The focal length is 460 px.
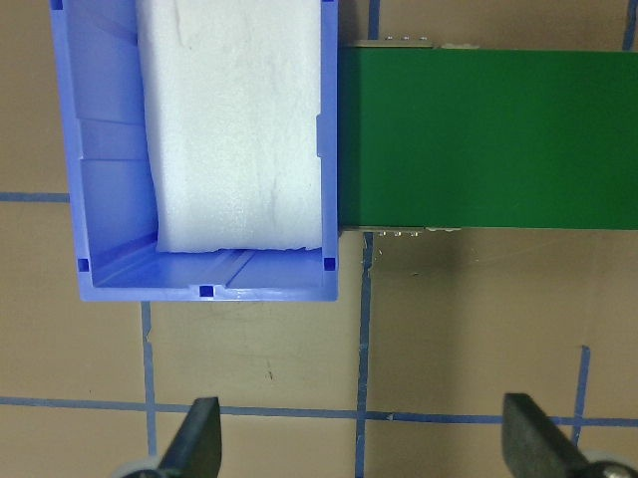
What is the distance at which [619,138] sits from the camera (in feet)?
1.279

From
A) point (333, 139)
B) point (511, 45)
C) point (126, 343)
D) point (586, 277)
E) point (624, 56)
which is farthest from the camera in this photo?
point (126, 343)

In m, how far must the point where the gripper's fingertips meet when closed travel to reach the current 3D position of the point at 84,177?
0.290

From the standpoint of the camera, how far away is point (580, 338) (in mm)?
497

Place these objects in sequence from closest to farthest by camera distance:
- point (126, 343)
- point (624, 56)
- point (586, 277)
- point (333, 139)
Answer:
point (333, 139) < point (624, 56) < point (586, 277) < point (126, 343)

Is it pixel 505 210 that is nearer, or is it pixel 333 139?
pixel 333 139

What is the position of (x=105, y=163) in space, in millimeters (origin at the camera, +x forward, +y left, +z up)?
(377, 176, 63)

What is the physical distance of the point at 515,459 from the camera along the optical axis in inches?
5.31

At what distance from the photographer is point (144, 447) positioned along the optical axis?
541 mm

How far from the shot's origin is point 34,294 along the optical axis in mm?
510

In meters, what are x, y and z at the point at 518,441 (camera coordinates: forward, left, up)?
(0.133, -0.057, -0.058)

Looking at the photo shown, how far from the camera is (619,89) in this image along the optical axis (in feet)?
1.256

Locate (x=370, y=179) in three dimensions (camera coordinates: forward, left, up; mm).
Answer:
(400, -42, 53)

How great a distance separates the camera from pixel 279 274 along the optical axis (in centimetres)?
39.2

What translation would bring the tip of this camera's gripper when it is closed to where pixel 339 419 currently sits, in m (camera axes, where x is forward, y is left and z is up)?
(0.364, -0.008, -0.146)

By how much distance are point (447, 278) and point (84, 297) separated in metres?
0.343

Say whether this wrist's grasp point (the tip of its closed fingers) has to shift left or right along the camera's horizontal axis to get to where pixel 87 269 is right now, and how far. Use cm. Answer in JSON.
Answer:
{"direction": "left", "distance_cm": 19.6}

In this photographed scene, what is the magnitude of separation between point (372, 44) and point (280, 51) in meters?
0.089

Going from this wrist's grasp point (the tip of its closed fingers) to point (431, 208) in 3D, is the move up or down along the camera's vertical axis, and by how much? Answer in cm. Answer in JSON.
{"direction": "up", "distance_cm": 8.6}

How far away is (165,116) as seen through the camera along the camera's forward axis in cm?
43.4

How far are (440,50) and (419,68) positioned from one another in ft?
0.072

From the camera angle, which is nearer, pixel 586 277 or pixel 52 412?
pixel 586 277

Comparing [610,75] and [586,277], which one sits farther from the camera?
[586,277]

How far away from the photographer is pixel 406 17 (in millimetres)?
443

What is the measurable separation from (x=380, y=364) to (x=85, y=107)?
0.377m

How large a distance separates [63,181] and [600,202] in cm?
52.1

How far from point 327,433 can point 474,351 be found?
19.0 centimetres
